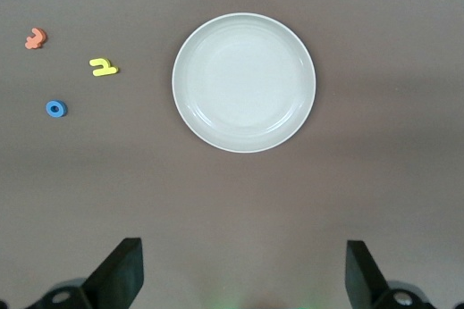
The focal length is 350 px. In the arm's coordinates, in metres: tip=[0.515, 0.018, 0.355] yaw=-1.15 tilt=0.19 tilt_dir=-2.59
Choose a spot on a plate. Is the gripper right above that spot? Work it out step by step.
Plate: at (243, 80)
Going straight down, the gripper lands at: (254, 89)
Error right in the picture ≈ -0.015 m
Error up in the picture ≈ 0.013 m
Picture right, in the arm's axes = (cos(yaw), sin(yaw)) = (cos(-1.15), sin(-1.15)) = (0.408, -0.913)
Picture up, in the arm's axes = (-sin(yaw), cos(yaw)) = (0.913, 0.408)
Move = error right × picture right + error up × picture up = -0.015 × (0.408, -0.913) + 0.013 × (0.913, 0.408) = (0.006, 0.019) m
New position = tip + move = (0.515, 0.018) + (0.006, 0.019) = (0.521, 0.037) m
Length of the move = √(0.006² + 0.019²) = 0.01992 m
Lined up (within 0.02 m)? 0.01992 < 0.02, so yes
